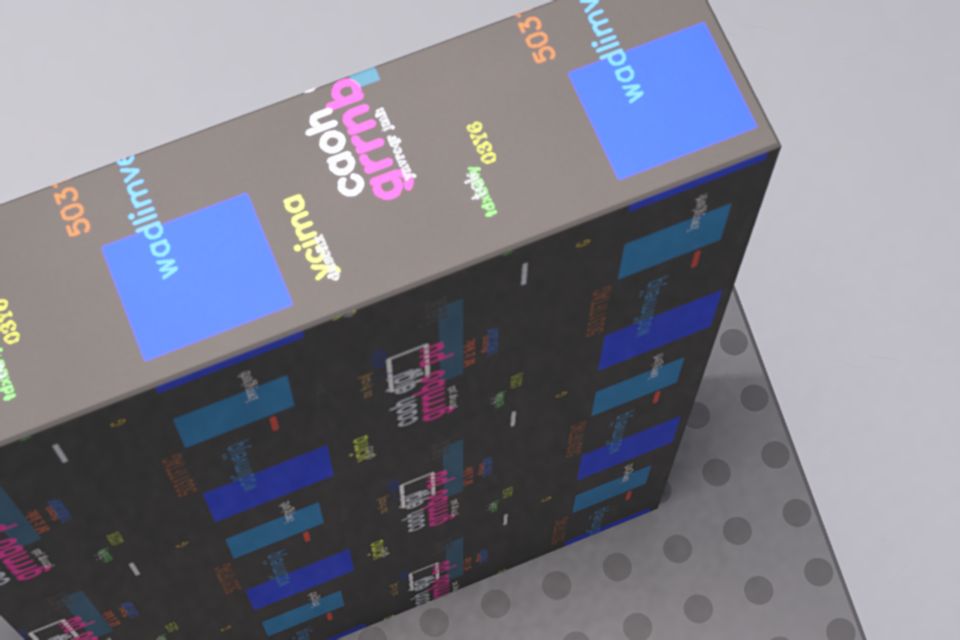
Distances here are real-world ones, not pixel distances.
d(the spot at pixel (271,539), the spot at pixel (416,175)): 15.4 centimetres
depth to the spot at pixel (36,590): 50.7 centimetres
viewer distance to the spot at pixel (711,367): 72.7 centimetres
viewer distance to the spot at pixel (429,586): 67.7 centimetres
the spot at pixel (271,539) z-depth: 55.0 centimetres
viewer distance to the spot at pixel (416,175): 43.0 centimetres
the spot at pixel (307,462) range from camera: 50.1 centimetres
